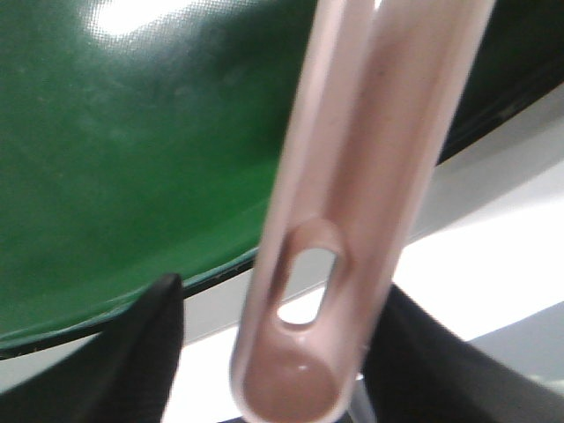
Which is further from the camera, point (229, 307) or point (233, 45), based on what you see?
point (229, 307)

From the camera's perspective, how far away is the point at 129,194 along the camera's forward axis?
0.201m

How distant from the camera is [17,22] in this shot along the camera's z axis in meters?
0.160

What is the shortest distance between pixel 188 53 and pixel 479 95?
10.9cm

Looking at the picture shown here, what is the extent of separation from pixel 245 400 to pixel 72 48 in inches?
5.40

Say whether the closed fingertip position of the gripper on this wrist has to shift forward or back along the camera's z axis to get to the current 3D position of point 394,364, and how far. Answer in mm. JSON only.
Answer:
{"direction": "back", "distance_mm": 30}

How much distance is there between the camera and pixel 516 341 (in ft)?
0.730

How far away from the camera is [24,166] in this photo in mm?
196

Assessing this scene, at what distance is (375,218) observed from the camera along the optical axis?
0.104 metres

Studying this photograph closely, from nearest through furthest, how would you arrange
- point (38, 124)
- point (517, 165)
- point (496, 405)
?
point (496, 405)
point (517, 165)
point (38, 124)

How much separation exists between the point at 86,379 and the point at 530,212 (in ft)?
0.430

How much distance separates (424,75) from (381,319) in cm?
5.7

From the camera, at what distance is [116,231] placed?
0.214 m

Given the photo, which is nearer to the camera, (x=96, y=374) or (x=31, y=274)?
(x=96, y=374)

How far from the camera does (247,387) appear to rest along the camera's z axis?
11.0 centimetres

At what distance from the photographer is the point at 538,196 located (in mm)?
133

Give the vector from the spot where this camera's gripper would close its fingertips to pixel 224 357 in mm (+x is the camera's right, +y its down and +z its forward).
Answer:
(-22, 45, 78)

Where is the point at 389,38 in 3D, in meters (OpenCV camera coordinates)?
(0.028, -0.037, 0.106)

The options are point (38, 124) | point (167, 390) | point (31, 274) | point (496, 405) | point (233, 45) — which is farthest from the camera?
point (31, 274)

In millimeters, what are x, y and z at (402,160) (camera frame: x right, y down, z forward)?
(30, -7, 100)

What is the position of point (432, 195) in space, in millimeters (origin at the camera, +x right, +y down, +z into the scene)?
(58, 1, 158)

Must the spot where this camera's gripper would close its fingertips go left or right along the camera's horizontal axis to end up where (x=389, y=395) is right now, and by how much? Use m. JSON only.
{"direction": "right", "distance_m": 0.025}

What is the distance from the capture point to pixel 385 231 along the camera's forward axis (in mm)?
101

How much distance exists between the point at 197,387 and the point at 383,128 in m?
0.164

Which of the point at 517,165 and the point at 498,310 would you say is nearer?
the point at 517,165

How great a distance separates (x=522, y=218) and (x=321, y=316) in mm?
74

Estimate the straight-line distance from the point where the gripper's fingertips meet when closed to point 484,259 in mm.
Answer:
78
